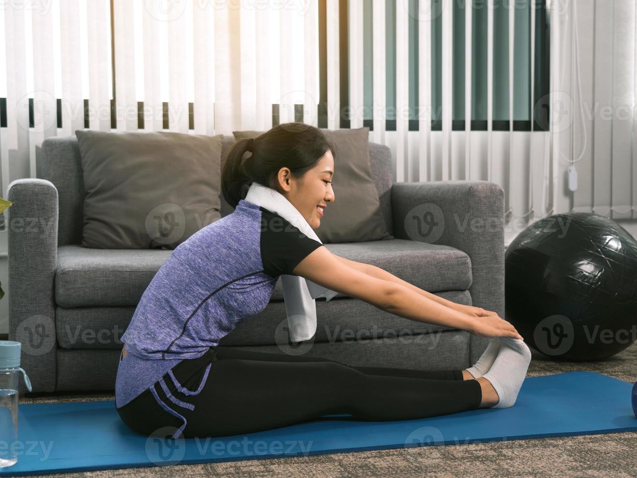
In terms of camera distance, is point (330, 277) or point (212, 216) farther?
point (212, 216)

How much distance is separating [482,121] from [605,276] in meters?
1.17

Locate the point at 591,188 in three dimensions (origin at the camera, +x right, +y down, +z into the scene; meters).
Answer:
(1.35, -0.25, 3.53)

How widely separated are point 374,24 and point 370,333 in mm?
1587

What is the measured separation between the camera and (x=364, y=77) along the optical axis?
324 cm

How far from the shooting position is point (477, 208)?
2380mm

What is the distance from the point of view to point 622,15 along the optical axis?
3476 mm

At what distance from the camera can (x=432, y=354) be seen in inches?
90.5

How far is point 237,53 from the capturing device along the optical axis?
3064 mm

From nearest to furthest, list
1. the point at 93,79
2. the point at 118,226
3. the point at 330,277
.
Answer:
the point at 330,277
the point at 118,226
the point at 93,79

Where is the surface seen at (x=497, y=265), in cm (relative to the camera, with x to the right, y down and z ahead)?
(59, 9, 237)

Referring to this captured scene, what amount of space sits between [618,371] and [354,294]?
1279 mm

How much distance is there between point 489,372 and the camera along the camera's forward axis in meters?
1.92

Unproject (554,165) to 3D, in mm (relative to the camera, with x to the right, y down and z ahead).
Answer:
(1148, -357, 3476)

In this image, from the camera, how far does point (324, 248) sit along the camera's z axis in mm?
1637

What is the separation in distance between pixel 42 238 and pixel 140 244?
19.1 inches

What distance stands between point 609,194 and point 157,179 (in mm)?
2246

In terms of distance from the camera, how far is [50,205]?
2052 millimetres

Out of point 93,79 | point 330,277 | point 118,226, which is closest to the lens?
point 330,277

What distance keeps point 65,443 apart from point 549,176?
2.61 metres

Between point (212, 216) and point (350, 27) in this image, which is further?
point (350, 27)

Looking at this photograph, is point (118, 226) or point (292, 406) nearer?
point (292, 406)

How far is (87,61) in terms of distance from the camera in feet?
9.62
